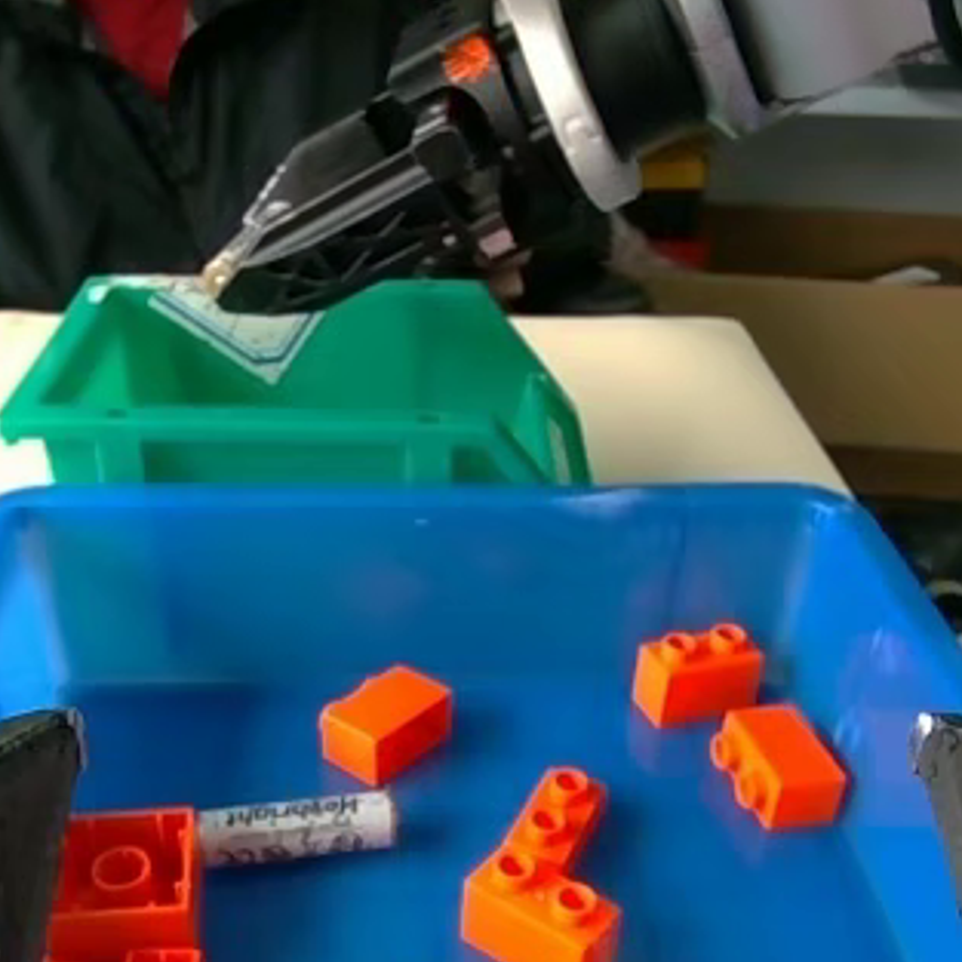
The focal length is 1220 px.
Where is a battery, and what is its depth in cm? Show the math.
Location: (351, 822)
Endpoints: (199, 840), (395, 819)
Span in the image = √((395 − 199)² + (840 − 819)²) = 197 px
True span ≈ 4.5 cm
Depth = focal length × true span ÷ span in the image = 1220 × 4.5 ÷ 197 = 27.9 cm
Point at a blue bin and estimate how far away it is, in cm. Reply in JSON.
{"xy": [195, 616], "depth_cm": 33.1}
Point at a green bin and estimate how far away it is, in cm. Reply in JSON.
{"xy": [413, 385], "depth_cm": 43.1}
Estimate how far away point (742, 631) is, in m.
0.34
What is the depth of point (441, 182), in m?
0.29
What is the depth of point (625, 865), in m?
0.29
